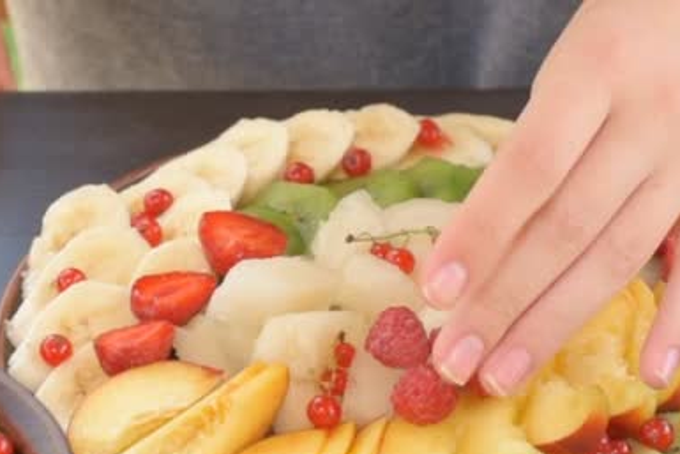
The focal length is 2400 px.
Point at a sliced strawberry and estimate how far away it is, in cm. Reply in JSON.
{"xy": [172, 295], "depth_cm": 79.1}
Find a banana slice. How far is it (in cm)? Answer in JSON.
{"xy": [89, 260], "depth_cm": 83.2}
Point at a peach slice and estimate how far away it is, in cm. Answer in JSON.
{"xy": [193, 446], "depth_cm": 73.5}
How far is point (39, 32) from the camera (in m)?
1.079
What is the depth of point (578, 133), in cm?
72.7
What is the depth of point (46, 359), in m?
0.789
